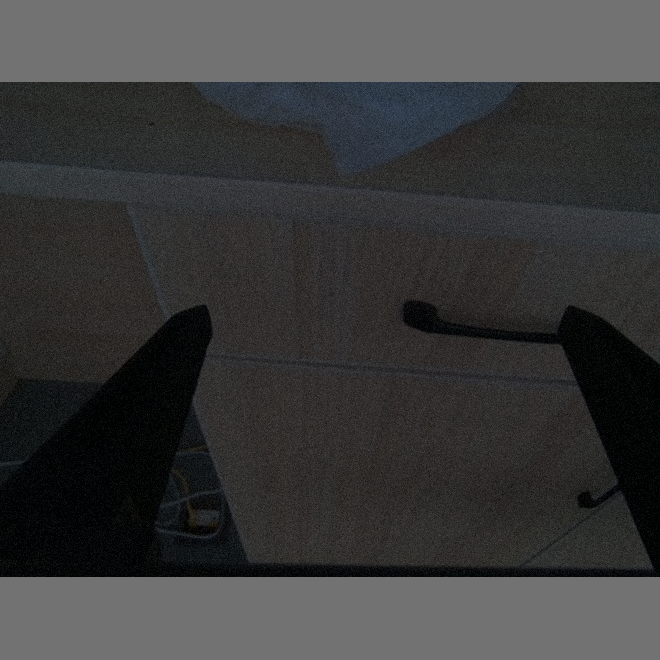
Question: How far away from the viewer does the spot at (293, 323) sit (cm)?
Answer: 32.3 cm, roughly.

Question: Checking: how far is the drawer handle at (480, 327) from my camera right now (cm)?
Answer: 31.1 cm, roughly.

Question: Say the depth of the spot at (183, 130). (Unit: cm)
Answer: Its depth is about 26.9 cm.

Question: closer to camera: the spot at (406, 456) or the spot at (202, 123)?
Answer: the spot at (202, 123)

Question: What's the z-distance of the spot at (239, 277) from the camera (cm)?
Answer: The depth is 29.8 cm.

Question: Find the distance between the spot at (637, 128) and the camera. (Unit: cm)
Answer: That's 29.1 cm.

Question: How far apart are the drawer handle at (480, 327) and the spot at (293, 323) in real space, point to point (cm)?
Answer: 13.2 cm

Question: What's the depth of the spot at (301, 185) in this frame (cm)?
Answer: Maybe 24.2 cm.

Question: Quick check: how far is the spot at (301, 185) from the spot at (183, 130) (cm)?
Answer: Estimated: 8.5 cm.

